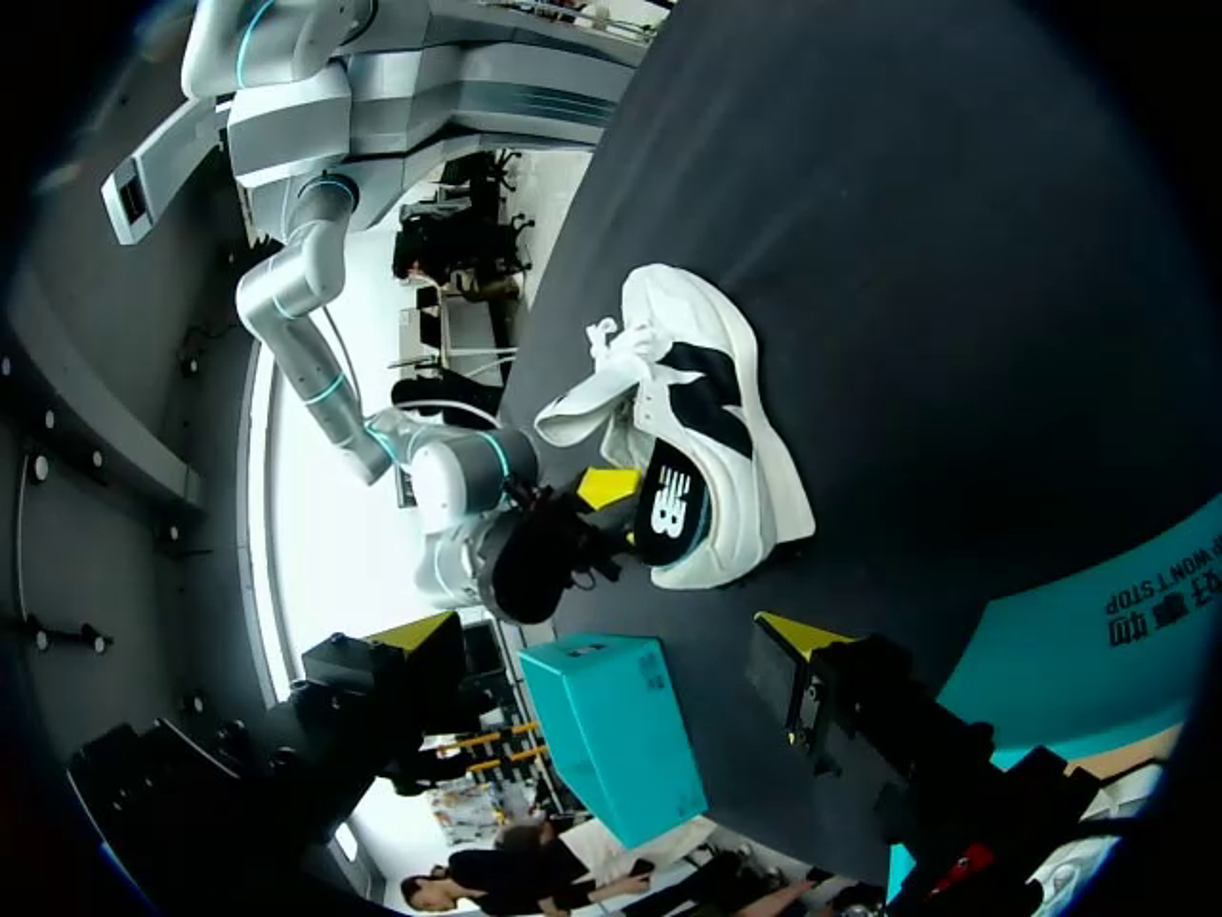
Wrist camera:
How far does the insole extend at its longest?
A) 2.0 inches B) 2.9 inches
B
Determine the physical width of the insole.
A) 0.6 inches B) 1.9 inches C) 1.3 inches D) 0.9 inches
B
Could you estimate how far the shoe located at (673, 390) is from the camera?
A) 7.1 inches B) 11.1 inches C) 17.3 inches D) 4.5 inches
B
